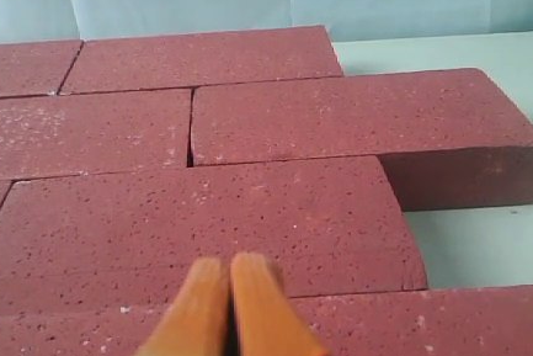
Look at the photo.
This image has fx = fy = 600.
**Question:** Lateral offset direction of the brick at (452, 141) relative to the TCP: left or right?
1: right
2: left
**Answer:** 1

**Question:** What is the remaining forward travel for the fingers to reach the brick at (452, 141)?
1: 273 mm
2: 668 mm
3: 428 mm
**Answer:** 1

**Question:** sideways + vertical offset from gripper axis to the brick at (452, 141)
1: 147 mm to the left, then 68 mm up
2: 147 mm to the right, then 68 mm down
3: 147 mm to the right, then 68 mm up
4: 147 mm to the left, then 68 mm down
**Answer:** 2

